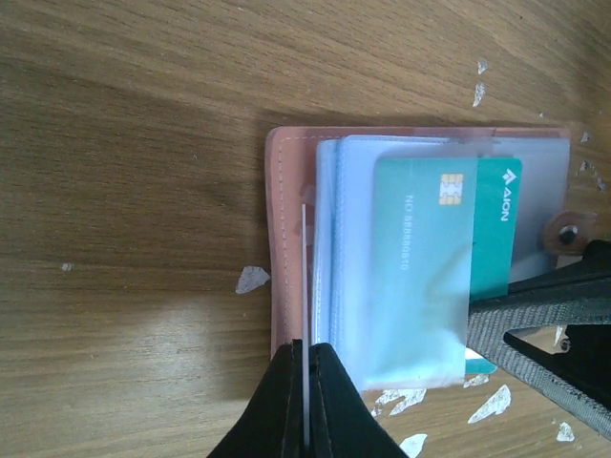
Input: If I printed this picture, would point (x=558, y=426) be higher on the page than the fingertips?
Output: no
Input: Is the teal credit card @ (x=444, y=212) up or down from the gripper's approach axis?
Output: up
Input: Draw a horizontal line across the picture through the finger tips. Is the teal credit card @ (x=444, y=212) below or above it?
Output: above
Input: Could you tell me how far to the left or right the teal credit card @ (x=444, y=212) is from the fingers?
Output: right 4.7 cm
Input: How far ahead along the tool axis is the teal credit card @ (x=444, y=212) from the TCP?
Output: approx. 4.8 cm
